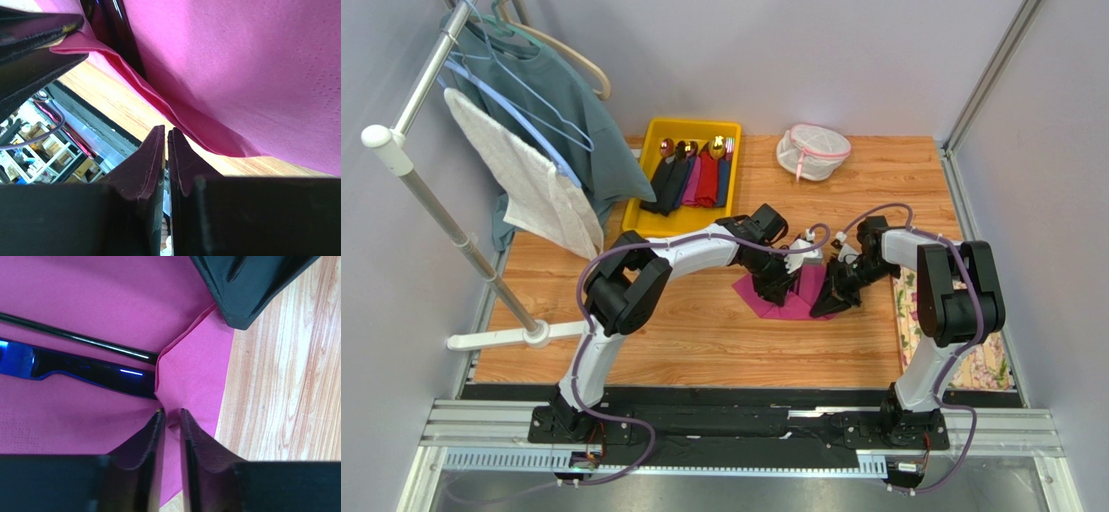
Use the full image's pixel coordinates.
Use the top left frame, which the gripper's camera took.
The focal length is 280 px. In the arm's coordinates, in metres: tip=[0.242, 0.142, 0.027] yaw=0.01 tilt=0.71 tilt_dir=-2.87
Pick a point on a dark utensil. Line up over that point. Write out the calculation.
Dark utensil: at (100, 2)
Where the gripper would land: (186, 107)
Offset right in the picture ≈ -0.047 m
Offset up in the picture ≈ 0.052 m
Picture right, in the arm's axes = (cos(yaw), sin(yaw)) = (cos(0.01), sin(0.01)) = (1.000, 0.010)
Picture up, in the arm's axes = (-sin(yaw), cos(yaw)) = (-0.010, 1.000)
Move = offset right × picture right + offset up × picture up = -0.047 × (1.000, 0.010) + 0.052 × (-0.010, 1.000) = (-0.048, 0.052) m
Target = tip + move = (0.242, 0.142) + (-0.048, 0.052) = (0.194, 0.194) m
Distance to move = √((-0.048)² + 0.052²) = 0.071 m
Lined up to begin with (within 0.02 m)? 0.071 ≥ 0.02, so no
